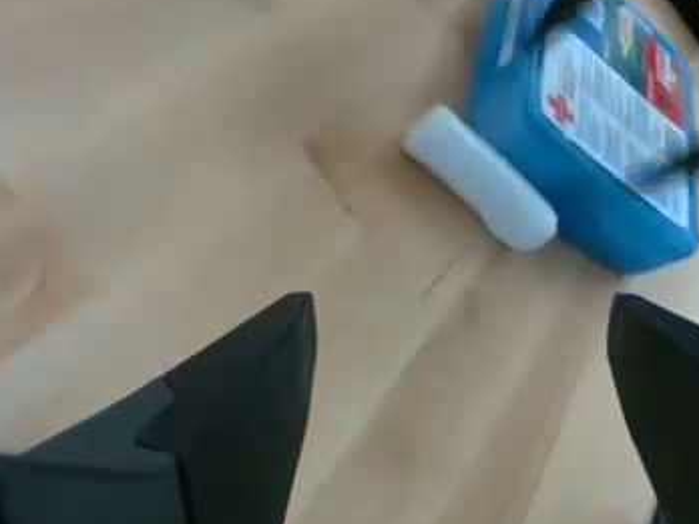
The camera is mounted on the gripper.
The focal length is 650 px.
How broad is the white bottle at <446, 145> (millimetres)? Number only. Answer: 25
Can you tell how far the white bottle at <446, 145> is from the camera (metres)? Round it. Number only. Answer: 0.29
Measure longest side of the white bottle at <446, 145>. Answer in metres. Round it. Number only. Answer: 0.08
